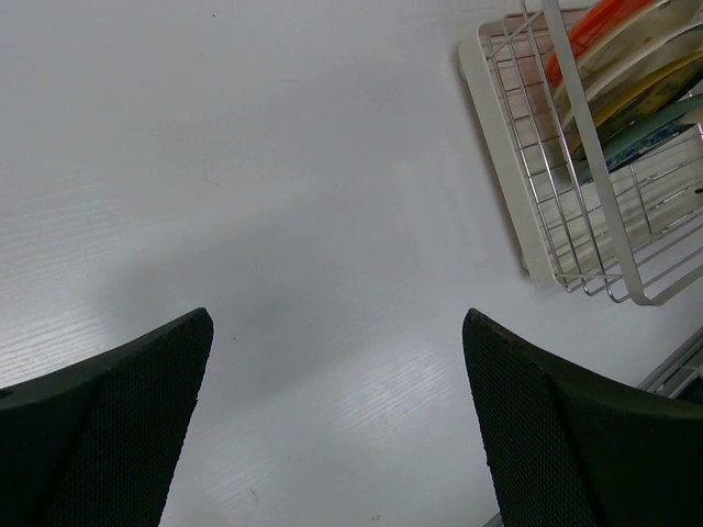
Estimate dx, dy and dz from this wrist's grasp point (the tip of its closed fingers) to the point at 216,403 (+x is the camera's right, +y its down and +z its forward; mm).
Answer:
(-100, 91, 189)

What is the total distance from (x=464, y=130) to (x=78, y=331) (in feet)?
1.35

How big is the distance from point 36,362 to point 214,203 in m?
0.17

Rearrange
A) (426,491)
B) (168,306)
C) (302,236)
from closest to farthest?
(168,306) < (302,236) < (426,491)

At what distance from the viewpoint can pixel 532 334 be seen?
49.8 centimetres

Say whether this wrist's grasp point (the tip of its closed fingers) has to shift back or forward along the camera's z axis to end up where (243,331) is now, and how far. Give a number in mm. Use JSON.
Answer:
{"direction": "forward", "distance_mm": 203}

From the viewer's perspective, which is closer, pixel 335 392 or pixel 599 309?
pixel 335 392

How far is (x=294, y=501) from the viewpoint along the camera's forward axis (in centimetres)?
36.0

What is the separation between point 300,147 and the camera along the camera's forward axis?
0.39 metres

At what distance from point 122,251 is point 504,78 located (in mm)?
422

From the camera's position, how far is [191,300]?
33.6cm

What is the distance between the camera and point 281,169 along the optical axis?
0.38m

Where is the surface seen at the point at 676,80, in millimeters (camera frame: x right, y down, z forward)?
(326, -188, 429)

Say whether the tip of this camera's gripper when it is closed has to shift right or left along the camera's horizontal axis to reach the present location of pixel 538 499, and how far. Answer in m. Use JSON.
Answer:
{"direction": "right", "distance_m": 0.044}

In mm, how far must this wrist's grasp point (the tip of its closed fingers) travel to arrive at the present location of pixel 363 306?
255

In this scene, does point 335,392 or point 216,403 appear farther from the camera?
point 335,392

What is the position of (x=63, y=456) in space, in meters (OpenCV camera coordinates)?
(-0.049, 0.032, 0.073)

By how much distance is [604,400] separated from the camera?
7.2 cm

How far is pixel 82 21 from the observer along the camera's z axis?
0.32 meters

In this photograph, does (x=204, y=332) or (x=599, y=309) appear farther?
(x=599, y=309)

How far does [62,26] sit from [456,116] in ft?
1.20

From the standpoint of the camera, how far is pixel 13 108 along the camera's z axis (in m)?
0.29

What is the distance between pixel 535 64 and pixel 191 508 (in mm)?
552

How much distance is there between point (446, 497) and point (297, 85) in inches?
16.66

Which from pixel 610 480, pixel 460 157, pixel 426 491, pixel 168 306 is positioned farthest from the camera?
pixel 460 157

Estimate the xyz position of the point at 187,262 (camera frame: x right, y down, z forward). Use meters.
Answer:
(-0.129, -0.004, 0.337)

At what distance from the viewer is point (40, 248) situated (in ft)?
0.97
